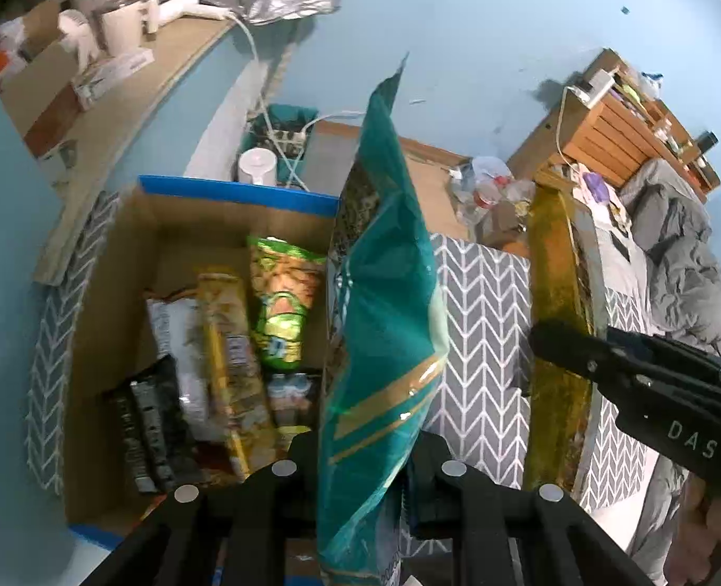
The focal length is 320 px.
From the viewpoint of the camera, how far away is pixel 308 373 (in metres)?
0.281

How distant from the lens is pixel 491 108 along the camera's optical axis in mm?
1126

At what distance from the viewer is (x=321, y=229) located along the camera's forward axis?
0.290 metres

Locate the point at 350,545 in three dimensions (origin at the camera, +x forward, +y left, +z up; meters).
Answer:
(0.057, 0.003, -0.057)

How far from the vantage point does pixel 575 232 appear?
4.74 inches

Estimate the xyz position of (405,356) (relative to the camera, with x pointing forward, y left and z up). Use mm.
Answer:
(57, -8, -11)

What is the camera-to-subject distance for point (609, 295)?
18.10 inches

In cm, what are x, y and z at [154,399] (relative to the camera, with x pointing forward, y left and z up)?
(19.2, 15.2, -7.4)

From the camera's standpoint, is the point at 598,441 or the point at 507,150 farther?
the point at 507,150

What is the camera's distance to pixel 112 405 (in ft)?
0.706

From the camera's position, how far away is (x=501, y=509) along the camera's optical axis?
0.183 feet

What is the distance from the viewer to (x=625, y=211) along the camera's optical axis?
3.437 ft

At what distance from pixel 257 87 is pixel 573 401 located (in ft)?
4.334

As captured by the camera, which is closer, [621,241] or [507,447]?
[507,447]

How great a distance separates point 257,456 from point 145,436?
9.1 centimetres

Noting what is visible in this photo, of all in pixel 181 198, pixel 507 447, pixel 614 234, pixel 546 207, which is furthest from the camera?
pixel 614 234

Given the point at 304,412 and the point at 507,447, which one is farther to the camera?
the point at 507,447

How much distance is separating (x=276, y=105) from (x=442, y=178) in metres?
0.817

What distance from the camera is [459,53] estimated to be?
0.915 m

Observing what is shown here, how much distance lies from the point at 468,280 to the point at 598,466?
360mm

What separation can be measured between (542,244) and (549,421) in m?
0.087

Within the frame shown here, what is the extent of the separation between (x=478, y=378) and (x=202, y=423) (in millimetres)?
291

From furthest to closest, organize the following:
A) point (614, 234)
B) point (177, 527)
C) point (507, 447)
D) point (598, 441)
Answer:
1. point (614, 234)
2. point (598, 441)
3. point (507, 447)
4. point (177, 527)
